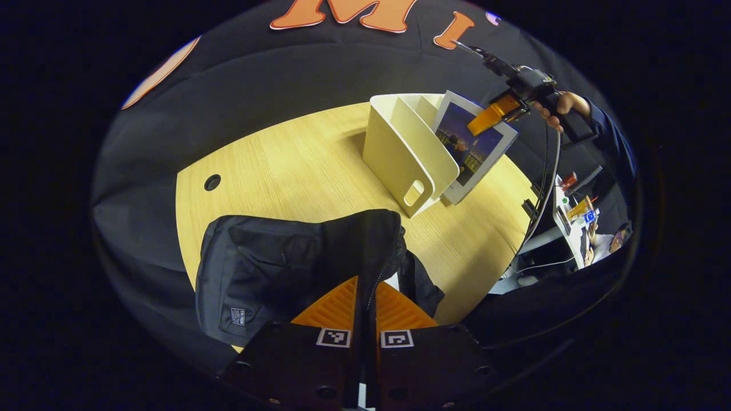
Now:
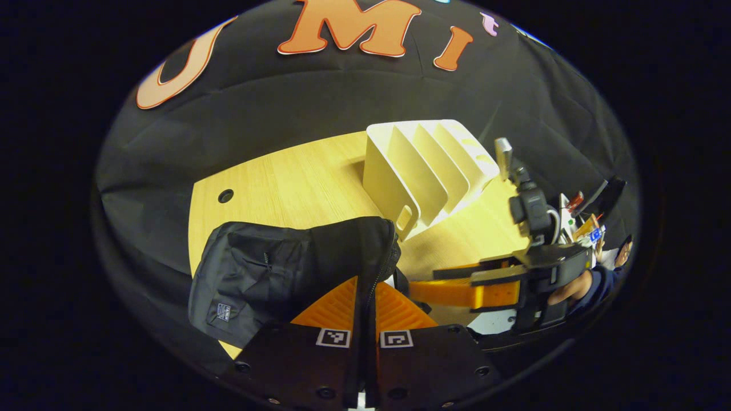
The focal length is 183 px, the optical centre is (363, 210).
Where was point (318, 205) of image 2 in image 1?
[317, 183]
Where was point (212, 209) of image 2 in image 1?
[199, 199]
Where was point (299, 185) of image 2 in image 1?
[293, 162]
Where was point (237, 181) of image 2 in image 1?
[223, 164]
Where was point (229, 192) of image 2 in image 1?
[216, 177]
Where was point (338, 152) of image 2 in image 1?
[333, 125]
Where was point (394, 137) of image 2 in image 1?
[399, 109]
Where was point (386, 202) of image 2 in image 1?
[391, 176]
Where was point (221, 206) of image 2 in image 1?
[208, 195]
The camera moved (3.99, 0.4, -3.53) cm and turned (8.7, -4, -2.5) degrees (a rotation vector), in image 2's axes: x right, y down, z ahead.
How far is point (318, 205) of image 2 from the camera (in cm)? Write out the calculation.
Same point in image 1: (317, 183)
Lens distortion: small
Corrected for the turn = (317, 183) rotated by (-8.7, 4, 2.5) degrees = (331, 210)
Shift in x = 331 - 318 = 13 px
Pixels from centre = 331 - 363 = -32 px
Depth = (focal length × move right - pixels from centre × move ahead) / shift = (183 × 3.99 - (-32) × (-3.53)) / 13 = (730.17 - 112.96) / 13 = 617.21 / 13 = 47.5 cm
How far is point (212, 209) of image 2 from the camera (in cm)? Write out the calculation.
Same point in image 1: (199, 199)
Lens distortion: too large to triangulate
Depth by eye ≈ 42.3 cm
